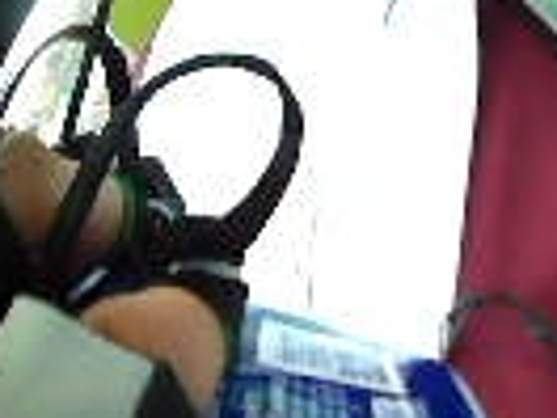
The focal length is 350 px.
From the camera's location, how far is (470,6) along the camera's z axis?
170 millimetres

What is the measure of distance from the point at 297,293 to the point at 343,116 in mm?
122

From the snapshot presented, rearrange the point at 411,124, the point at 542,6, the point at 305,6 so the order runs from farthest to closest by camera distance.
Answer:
the point at 305,6 > the point at 411,124 > the point at 542,6

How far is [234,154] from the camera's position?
312mm

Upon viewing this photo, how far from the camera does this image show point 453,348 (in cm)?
16.6

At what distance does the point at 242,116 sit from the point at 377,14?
13.8cm

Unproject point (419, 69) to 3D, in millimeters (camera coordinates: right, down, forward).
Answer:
(74, -86, 192)

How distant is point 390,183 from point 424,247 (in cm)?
4.3

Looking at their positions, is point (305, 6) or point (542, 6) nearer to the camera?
point (542, 6)

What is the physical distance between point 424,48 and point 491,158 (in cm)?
8.3

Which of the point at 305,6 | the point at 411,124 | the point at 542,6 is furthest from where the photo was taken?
the point at 305,6

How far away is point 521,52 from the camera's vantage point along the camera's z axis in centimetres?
15.8

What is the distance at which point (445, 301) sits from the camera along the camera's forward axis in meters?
0.169

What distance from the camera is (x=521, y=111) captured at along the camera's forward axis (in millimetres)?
154

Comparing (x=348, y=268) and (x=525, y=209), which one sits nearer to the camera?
(x=525, y=209)

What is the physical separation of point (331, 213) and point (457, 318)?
0.348 ft

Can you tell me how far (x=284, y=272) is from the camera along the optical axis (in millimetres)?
254

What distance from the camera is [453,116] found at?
17.5 cm

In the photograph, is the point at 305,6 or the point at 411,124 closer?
the point at 411,124

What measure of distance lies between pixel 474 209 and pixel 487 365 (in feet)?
0.296

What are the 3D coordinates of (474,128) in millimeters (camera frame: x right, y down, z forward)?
(103, -48, 170)

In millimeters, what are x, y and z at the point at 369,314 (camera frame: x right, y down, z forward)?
(53, 64, 201)

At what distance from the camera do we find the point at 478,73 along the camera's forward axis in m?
0.172
